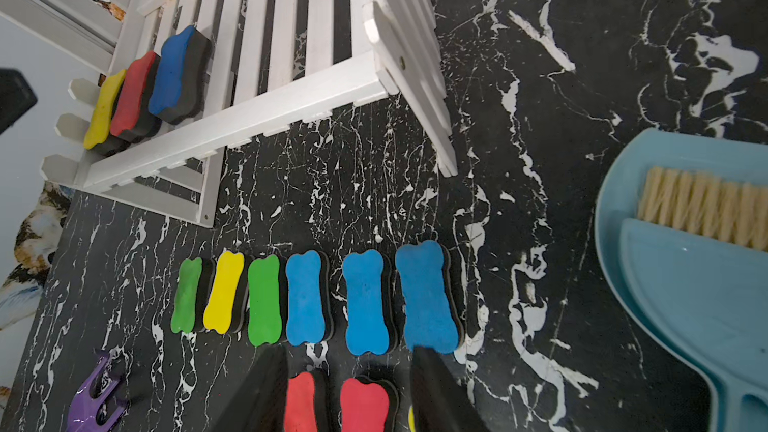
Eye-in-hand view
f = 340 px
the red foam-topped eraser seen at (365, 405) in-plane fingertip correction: 1cm right, then 16cm down
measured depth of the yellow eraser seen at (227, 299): 34cm
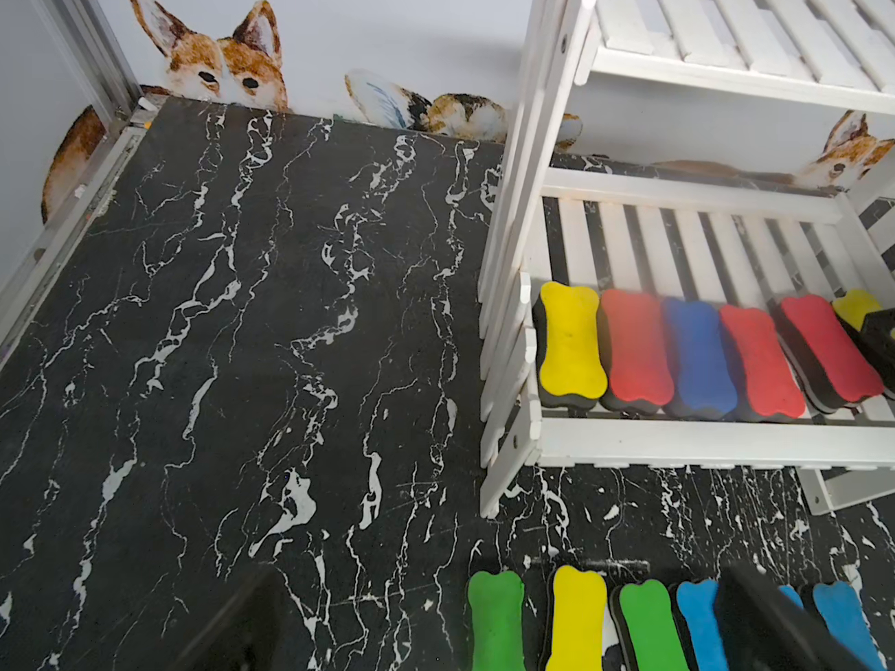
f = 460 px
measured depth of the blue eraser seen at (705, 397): 25cm
